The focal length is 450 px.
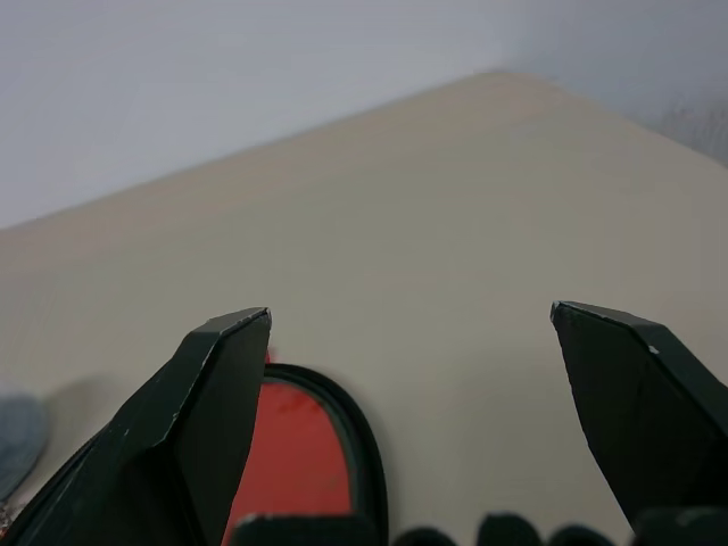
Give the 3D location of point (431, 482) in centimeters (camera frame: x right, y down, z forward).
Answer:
(2.9, 8.4, 17.8)

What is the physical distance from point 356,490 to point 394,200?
0.236 meters

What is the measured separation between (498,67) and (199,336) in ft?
1.894

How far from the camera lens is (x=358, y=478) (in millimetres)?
179

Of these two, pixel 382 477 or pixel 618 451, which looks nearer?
pixel 618 451

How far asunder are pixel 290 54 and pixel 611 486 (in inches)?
21.90

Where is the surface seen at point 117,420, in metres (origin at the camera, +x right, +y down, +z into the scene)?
(-0.033, 0.020, 0.060)

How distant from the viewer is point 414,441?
194 millimetres

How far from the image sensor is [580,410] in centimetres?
9.1

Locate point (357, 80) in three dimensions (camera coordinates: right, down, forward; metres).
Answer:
(0.000, -0.240, 0.554)

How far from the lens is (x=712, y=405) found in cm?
6.1

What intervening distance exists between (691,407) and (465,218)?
25.7 cm

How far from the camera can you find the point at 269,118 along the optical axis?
573 mm

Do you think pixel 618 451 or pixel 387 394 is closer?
pixel 618 451

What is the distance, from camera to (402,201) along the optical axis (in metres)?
0.355

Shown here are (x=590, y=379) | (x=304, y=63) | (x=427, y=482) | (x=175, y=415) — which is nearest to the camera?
(x=175, y=415)

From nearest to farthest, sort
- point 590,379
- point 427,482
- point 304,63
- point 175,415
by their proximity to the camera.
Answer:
1. point 175,415
2. point 590,379
3. point 427,482
4. point 304,63

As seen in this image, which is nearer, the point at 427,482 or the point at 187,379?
the point at 187,379

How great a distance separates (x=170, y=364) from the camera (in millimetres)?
70

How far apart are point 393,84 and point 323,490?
1.644ft

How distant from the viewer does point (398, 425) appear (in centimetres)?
20.2

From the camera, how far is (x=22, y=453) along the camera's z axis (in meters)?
0.251

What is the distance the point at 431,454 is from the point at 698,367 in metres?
0.135
